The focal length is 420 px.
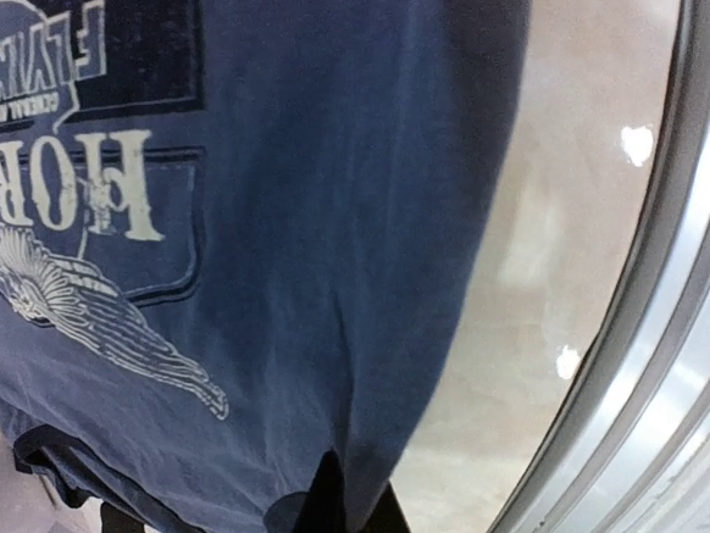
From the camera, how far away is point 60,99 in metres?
0.111

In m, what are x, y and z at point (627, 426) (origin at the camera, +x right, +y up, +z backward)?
(0.095, -0.056, -0.116)

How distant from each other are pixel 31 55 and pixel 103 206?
0.067 metres

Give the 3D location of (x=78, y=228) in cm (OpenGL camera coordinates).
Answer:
(-10.3, 1.3, -13.1)

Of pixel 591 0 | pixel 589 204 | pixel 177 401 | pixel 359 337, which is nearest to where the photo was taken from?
pixel 591 0

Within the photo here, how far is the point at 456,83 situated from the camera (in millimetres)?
84

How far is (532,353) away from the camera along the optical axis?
11.3 cm

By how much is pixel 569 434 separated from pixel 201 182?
14.4cm

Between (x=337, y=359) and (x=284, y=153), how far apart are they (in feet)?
0.202

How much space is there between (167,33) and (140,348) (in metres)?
0.115

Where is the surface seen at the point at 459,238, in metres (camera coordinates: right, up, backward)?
(0.025, 0.007, -0.099)

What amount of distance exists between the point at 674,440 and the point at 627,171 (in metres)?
0.107

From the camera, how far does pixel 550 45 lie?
0.077 meters

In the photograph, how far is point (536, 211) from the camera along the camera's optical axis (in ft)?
0.312

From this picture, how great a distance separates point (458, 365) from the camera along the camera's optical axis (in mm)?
121

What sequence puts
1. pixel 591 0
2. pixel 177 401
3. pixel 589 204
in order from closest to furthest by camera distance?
pixel 591 0
pixel 589 204
pixel 177 401

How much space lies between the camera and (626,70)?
74mm

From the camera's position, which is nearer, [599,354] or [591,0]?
[591,0]

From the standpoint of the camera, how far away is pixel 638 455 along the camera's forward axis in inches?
4.76

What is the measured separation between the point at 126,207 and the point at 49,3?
0.081m

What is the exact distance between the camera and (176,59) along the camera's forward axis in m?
0.096

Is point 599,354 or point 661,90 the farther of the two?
point 599,354
